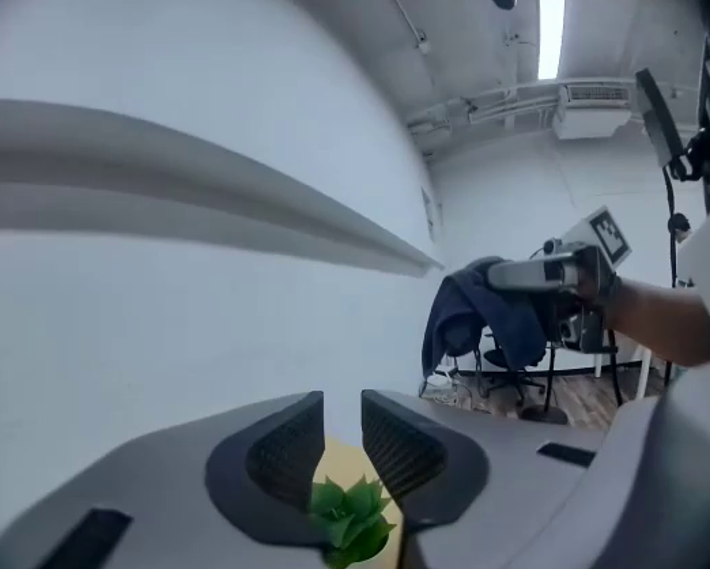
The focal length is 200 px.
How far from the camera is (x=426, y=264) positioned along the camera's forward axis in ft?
6.943

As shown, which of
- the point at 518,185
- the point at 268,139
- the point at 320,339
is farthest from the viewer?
the point at 518,185

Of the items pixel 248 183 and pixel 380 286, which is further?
pixel 380 286

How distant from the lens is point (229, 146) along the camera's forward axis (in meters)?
0.323

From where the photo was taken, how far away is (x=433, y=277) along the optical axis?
2.279m

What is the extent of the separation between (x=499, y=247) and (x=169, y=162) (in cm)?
284.9

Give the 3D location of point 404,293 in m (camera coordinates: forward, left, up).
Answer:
(1.542, -0.379, -0.066)

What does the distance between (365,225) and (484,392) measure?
214.8cm

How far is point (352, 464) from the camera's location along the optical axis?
1.405 feet

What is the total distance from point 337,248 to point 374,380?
71.8 cm

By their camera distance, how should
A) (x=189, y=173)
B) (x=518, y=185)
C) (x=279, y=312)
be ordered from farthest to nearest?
(x=518, y=185), (x=279, y=312), (x=189, y=173)

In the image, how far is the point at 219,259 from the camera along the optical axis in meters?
0.444

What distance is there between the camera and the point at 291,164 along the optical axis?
47.3cm

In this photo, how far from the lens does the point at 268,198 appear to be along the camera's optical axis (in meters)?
0.547

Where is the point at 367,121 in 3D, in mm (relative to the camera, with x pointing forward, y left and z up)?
(987, -86, 915)

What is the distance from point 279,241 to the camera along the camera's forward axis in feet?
2.008

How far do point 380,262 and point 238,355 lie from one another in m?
0.947

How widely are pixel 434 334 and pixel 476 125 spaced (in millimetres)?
3094

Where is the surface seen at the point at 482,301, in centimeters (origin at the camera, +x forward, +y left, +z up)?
(19.0, -12.8, -1.6)

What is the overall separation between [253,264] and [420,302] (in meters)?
1.640

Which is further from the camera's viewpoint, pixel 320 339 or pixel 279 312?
pixel 320 339

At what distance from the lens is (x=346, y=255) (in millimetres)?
926

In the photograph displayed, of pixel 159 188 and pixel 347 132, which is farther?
pixel 347 132
